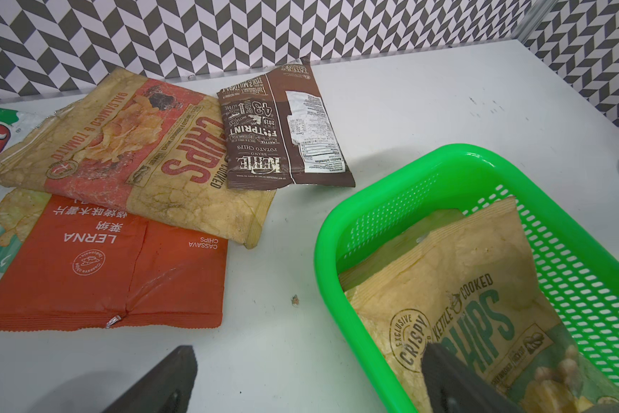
(1) would moving the gripper left put more distance between it and the tan CHIPS bag at (454, 299)?
(A) Yes (B) No
Solution: A
(2) Vertical direction only, in the image: which way is the tan CHIPS bag at (454, 299) from the brown Kettle bag at (279, 134), up or down?
(A) up (B) down
Solution: B
(3) Looking at the picture, are the fingertips to the right or to the left of the orange bag at (101, 274)?
(A) right (B) left
Solution: A
(4) What horizontal direction, left or right, takes the tan CHIPS bag at (454, 299) to the brown Kettle bag at (279, 134) in this picture?
(A) left (B) right
Solution: A
(5) Given the brown Kettle bag at (279, 134), is the orange bag at (101, 274) down or up from it in the picture?
(A) down (B) up
Solution: A
